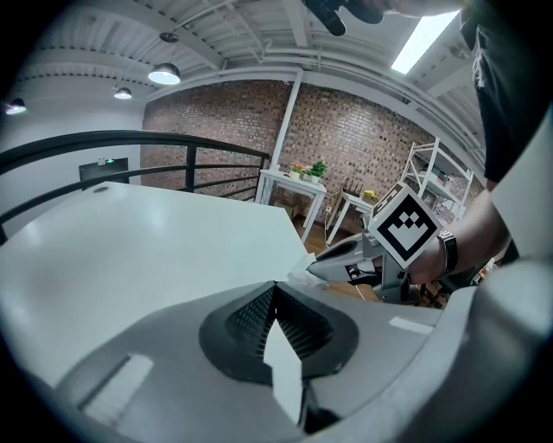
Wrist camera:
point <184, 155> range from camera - 2.75 m
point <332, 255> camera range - 0.21 m
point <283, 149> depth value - 2.14 m
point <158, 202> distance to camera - 0.31 m
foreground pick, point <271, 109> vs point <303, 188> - point <303, 188>
